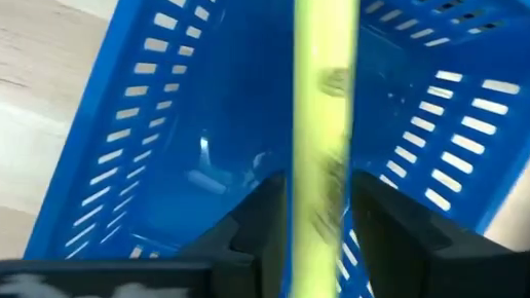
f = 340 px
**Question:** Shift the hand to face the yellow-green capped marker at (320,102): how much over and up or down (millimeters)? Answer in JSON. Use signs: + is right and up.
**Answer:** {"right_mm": -3, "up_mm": 30}

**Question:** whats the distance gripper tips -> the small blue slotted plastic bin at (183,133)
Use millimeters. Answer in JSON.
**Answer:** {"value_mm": 69}

